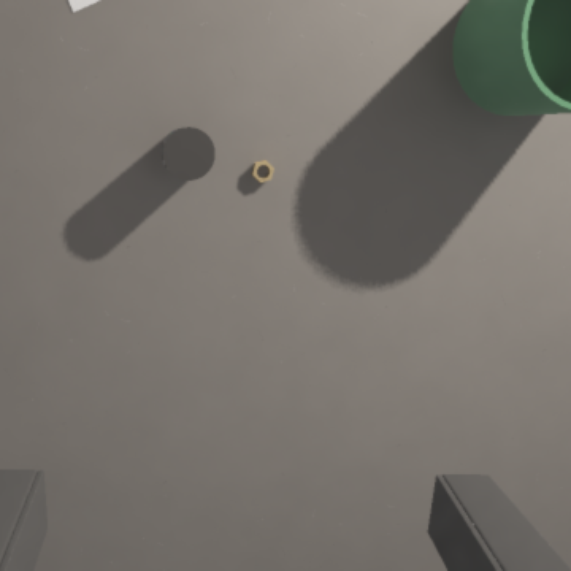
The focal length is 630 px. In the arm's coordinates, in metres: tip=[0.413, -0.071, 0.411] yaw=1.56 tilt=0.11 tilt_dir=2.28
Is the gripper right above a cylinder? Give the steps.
Cylinder: pixel (187, 153)
Spot straight below the gripper: (166, 240)
Error right in the image ~ 0.010 m
Error up in the image ~ 0.058 m
Image right, in the arm's axes = (cos(yaw), sin(yaw)) = (cos(1.56), sin(1.56)) = (0.011, 1.000)
Image up, in the arm's axes = (-sin(yaw), cos(yaw)) = (-1.000, 0.011)
Move = error right * image right + error up * image up = 0.010 * (0.011, 1.000) + 0.058 * (-1.000, 0.011) = (-0.058, 0.011) m
Goal = tip + move = (0.413, -0.071) + (-0.058, 0.011) = (0.355, -0.060) m
Distance to move = sqrt((-0.058)**2 + 0.011**2) = 0.059 m
Lined up (within 0.02 m)? 0.059 >= 0.02, so no
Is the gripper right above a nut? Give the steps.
Nut: pixel (270, 172)
Spot straight below the gripper: (166, 240)
Error right in the image ~ 0.068 m
Error up in the image ~ 0.046 m
Image right, in the arm's axes = (cos(yaw), sin(yaw)) = (cos(1.56), sin(1.56)) = (0.011, 1.000)
Image up, in the arm's axes = (-sin(yaw), cos(yaw)) = (-1.000, 0.011)
Move = error right * image right + error up * image up = 0.068 * (0.011, 1.000) + 0.046 * (-1.000, 0.011) = (-0.045, 0.069) m
Goal = tip + move = (0.413, -0.071) + (-0.045, 0.069) = (0.368, -0.002) m
Distance to move = sqrt((-0.045)**2 + 0.069**2) = 0.082 m
Lined up (within 0.02 m)? 0.082 >= 0.02, so no
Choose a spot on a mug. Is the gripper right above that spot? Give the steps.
Mug: pixel (563, 53)
Spot straight below the gripper: (166, 240)
Error right in the image ~ 0.259 m
Error up in the image ~ 0.125 m
Image right, in the arm's axes = (cos(yaw), sin(yaw)) = (cos(1.56), sin(1.56)) = (0.011, 1.000)
Image up, in the arm's axes = (-sin(yaw), cos(yaw)) = (-1.000, 0.011)
Move = error right * image right + error up * image up = 0.259 * (0.011, 1.000) + 0.125 * (-1.000, 0.011) = (-0.122, 0.260) m
Goal = tip + move = (0.413, -0.071) + (-0.122, 0.260) = (0.291, 0.189) m
Distance to move = sqrt((-0.122)**2 + 0.260**2) = 0.287 m
Lined up (within 0.02 m)? 0.287 >= 0.02, so no
